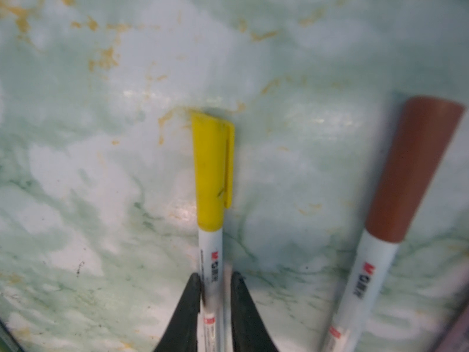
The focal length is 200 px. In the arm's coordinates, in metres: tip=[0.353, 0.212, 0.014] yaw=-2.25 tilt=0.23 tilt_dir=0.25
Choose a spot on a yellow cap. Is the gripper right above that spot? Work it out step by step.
Yellow cap: at (212, 170)
Spot straight below the gripper: (214, 276)
Error right in the image: about 0.002 m
Error up in the image: about 0.057 m
Image right, in the arm's axes = (cos(yaw), sin(yaw)) = (cos(-2.25), sin(-2.25)) = (-0.628, -0.778)
Image up, in the arm's axes = (-sin(yaw), cos(yaw)) = (0.778, -0.628)
Move = error right * image right + error up * image up = 0.002 * (-0.628, -0.778) + 0.057 * (0.778, -0.628) = (0.043, -0.037) m
Target = tip + move = (0.353, 0.212) + (0.043, -0.037) = (0.396, 0.175) m
Distance to move = sqrt(0.043^2 + (-0.037)^2) = 0.057 m
Lined up (within 0.02 m)? 0.057 >= 0.02, so no
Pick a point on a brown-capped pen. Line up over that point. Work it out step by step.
Brown-capped pen: at (365, 274)
Spot straight below the gripper: (214, 276)
Error right in the image: about 0.058 m
Error up in the image: about 0.021 m
Image right, in the arm's axes = (cos(yaw), sin(yaw)) = (cos(-2.25), sin(-2.25)) = (-0.628, -0.778)
Image up, in the arm's axes = (-sin(yaw), cos(yaw)) = (0.778, -0.628)
Move = error right * image right + error up * image up = 0.058 * (-0.628, -0.778) + 0.021 * (0.778, -0.628) = (-0.020, -0.058) m
Target = tip + move = (0.353, 0.212) + (-0.020, -0.058) = (0.333, 0.154) m
Distance to move = sqrt((-0.020)^2 + (-0.058)^2) = 0.061 m
Lined up already (within 0.02 m)? 0.061 >= 0.02, so no
